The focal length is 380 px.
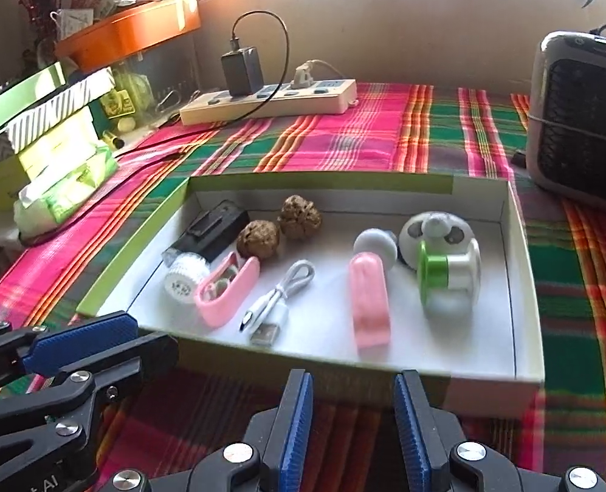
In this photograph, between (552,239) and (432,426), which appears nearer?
(432,426)

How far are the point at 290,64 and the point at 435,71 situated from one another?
0.822 feet

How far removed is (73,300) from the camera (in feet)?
0.857

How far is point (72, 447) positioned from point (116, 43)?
0.615 meters

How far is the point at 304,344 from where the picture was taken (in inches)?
7.39

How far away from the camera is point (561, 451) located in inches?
4.48

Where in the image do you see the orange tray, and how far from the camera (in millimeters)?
(133, 25), 475 millimeters

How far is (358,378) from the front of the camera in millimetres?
138

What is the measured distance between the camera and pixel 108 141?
0.569 metres

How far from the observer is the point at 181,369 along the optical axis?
0.190m

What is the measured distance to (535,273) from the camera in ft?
0.635

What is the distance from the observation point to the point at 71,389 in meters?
0.095

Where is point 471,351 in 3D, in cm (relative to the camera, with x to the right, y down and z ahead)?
(8.1, 5.0, 16.2)

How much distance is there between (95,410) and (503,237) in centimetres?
23.4

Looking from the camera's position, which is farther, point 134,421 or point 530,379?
point 134,421

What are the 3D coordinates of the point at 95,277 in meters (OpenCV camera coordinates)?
(-0.175, 0.022, 0.278)

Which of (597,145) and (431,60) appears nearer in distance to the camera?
(597,145)

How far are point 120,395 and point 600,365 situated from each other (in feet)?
0.711

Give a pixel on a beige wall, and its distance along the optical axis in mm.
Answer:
[414,32], 506 mm
